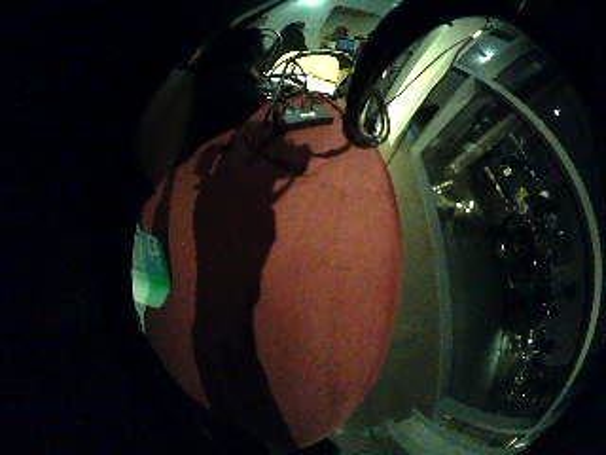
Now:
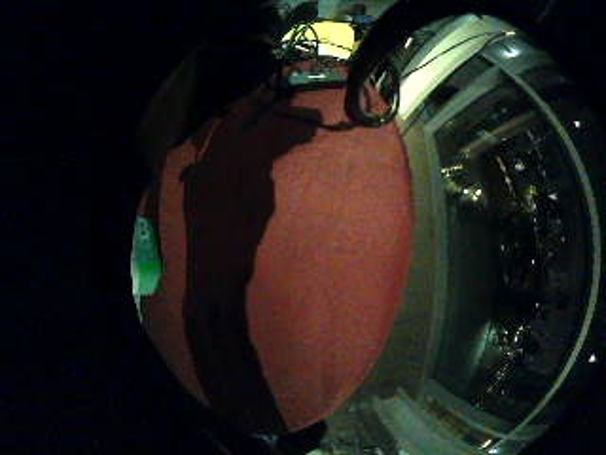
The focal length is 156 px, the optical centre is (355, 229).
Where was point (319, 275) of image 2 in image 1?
[319, 293]
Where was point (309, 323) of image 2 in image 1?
[313, 338]
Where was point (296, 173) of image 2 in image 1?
[293, 203]
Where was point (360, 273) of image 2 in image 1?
[357, 289]
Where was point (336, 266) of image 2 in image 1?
[334, 283]
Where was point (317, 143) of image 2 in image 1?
[310, 174]
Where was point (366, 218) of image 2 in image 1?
[358, 239]
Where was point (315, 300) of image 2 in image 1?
[317, 316]
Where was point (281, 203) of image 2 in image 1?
[282, 230]
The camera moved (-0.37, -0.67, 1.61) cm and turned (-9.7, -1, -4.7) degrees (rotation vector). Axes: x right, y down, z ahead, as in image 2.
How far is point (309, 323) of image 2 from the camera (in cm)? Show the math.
Match in image 1: (313, 338)
Lens distortion: too large to triangulate
Depth ≈ 11.9 cm
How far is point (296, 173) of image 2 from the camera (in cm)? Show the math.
Match in image 1: (293, 203)
Lens distortion: small
Without the rotation = (293, 203) rotated by (9.7, 1, 4.7) degrees = (297, 170)
Disparity in y = 170 - 173 = -3 px, too small to triangulate
Depth ≈ 12.9 cm
